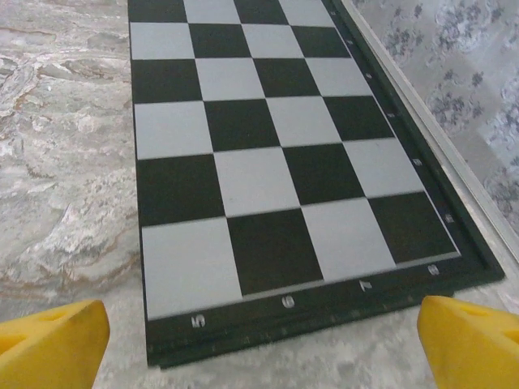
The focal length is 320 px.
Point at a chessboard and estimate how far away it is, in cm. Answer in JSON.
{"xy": [268, 174], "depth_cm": 17.4}
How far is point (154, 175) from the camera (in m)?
0.16
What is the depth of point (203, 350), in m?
0.13
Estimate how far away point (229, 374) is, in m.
0.16
